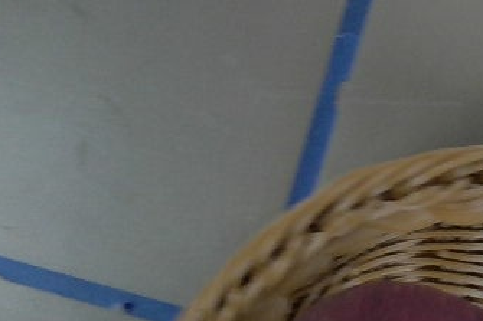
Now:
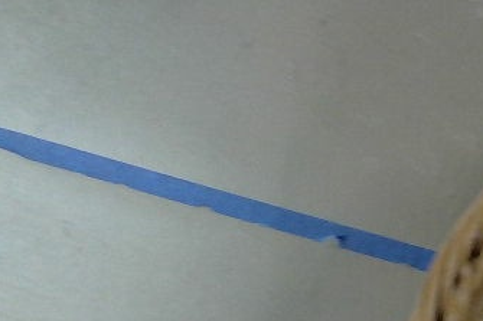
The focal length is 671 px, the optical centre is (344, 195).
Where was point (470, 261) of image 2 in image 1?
moved
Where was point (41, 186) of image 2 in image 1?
out of view
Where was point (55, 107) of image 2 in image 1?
out of view
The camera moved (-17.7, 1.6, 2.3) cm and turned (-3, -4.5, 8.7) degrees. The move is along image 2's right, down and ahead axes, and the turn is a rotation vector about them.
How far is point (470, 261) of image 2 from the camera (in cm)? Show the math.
In image 1: it moved, so can't triangulate
Depth by eye ≈ 24.6 cm
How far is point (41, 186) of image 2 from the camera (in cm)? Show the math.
In image 1: out of view, so can't triangulate
Depth by eye ≈ 28.1 cm
